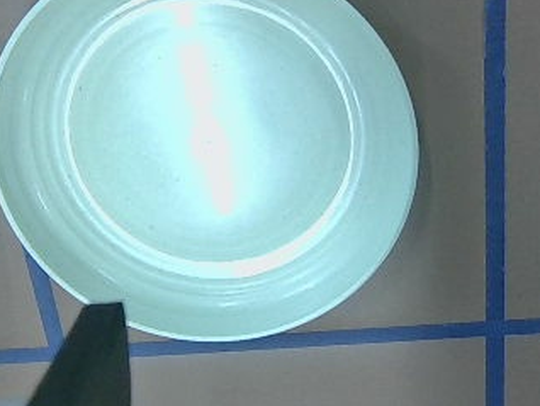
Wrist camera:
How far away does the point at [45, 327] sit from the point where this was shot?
17.5 inches

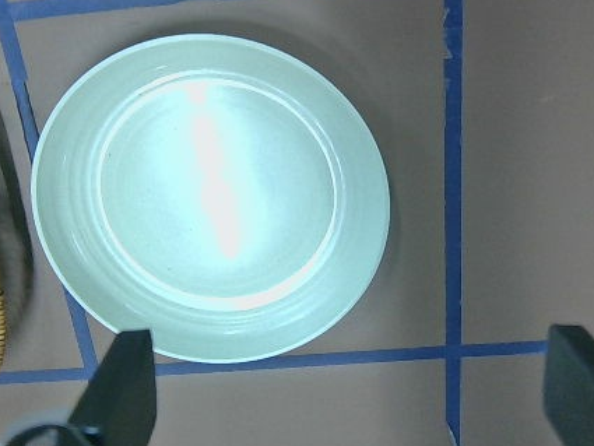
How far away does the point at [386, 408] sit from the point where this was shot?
17.7 inches

